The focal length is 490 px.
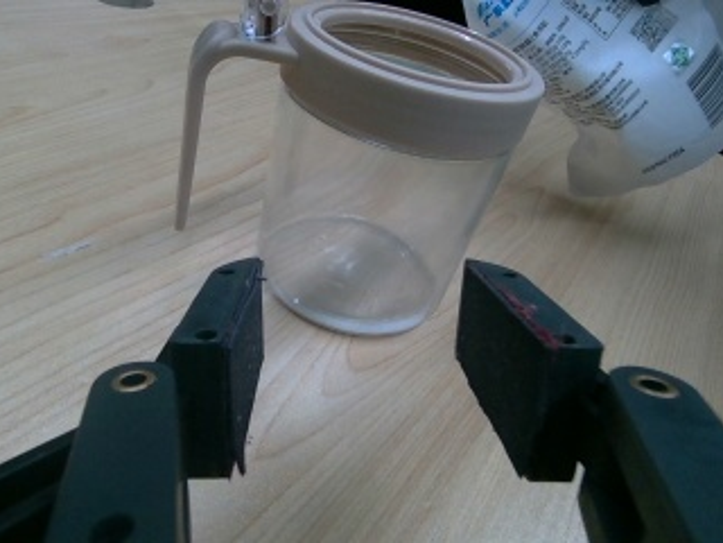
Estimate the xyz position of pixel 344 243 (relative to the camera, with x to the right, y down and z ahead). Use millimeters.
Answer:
(-6, -9, 158)

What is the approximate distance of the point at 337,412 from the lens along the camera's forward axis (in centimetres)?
15.5

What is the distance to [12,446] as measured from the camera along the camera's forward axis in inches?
4.71

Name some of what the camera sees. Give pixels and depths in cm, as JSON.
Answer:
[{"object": "jar", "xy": [367, 216], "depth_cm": 15.0}]

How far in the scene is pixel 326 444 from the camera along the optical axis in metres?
0.146

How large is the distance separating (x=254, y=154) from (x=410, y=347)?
0.141m

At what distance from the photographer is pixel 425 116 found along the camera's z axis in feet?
0.412

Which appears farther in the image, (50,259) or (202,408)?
(50,259)

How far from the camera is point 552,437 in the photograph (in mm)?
77

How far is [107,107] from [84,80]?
0.038 m

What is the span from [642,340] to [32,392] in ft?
0.769

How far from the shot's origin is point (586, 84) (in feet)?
0.774

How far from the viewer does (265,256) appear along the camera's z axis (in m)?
0.185

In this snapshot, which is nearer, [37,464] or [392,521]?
[37,464]

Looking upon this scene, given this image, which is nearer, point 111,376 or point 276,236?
point 111,376

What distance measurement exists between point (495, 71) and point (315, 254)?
0.084 meters

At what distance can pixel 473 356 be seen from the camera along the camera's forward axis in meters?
0.097

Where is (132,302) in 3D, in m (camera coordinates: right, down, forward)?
(-0.081, 0.011, 0.166)
